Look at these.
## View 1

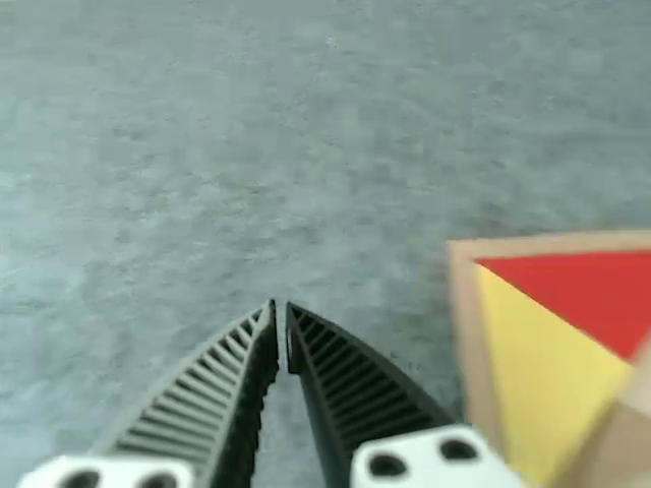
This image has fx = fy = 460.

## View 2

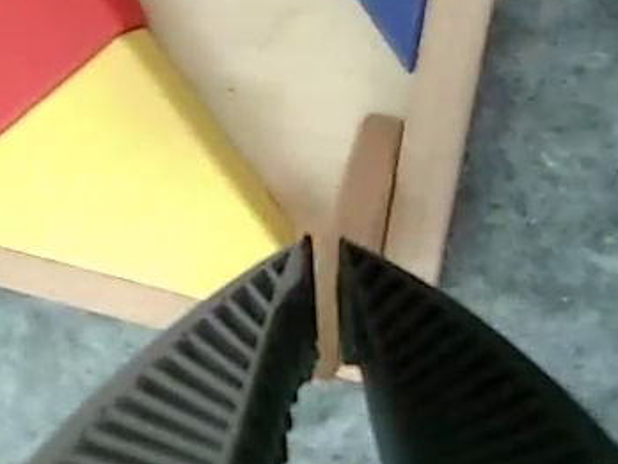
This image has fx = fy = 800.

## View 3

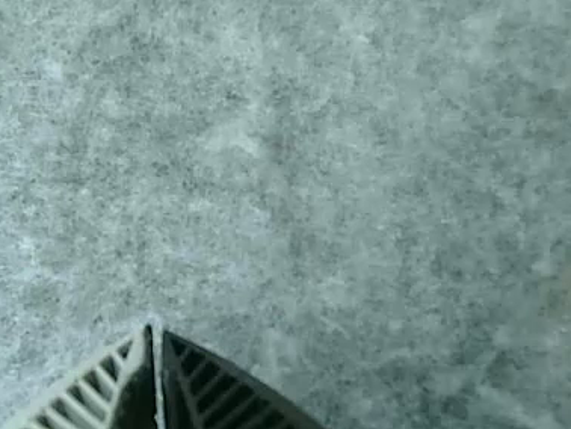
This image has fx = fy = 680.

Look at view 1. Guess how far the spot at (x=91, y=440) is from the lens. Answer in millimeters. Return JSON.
{"value_mm": 192}
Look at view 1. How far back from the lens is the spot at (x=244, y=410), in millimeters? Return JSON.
{"value_mm": 93}
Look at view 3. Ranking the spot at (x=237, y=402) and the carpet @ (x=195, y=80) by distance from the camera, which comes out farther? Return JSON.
{"value": "carpet @ (x=195, y=80)"}
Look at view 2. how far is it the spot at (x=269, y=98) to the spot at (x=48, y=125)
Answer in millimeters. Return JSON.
{"value_mm": 42}
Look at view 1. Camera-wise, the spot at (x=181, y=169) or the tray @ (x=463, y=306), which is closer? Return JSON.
{"value": "tray @ (x=463, y=306)"}
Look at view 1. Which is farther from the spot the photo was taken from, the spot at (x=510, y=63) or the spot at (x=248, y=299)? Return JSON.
{"value": "spot at (x=510, y=63)"}
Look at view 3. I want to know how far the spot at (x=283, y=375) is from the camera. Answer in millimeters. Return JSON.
{"value_mm": 143}
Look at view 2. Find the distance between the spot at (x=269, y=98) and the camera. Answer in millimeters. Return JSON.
{"value_mm": 148}
